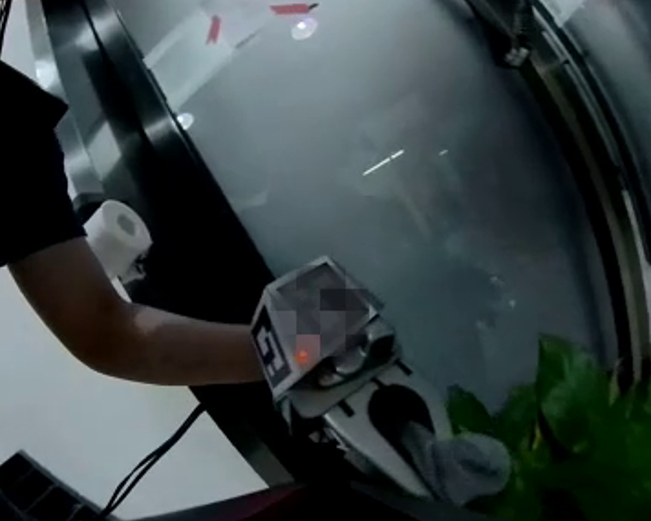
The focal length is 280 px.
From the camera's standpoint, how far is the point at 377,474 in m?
0.132

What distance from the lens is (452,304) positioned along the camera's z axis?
57.8cm

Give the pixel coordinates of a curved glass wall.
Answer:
[483, 148]

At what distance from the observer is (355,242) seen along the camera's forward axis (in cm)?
60.6

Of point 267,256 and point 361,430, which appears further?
point 267,256

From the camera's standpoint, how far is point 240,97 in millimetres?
615

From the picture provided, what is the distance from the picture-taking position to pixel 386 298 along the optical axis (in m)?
0.607

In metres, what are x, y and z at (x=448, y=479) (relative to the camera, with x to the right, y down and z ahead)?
(0.075, 0.126, 0.120)

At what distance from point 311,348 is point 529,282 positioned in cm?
60.2

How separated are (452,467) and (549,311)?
609 mm

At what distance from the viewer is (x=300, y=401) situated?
159 millimetres

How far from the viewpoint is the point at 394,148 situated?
22.26 inches

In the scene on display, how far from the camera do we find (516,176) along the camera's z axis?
0.521 metres

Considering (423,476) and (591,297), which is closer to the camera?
(423,476)

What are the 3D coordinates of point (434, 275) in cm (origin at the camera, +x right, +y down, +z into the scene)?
(23.5, 2.5, 58.0)

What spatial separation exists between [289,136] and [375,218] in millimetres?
256

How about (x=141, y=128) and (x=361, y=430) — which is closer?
(x=361, y=430)

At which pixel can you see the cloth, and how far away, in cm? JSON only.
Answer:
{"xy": [469, 461], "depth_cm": 12.5}

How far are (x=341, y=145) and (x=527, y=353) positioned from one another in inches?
25.36
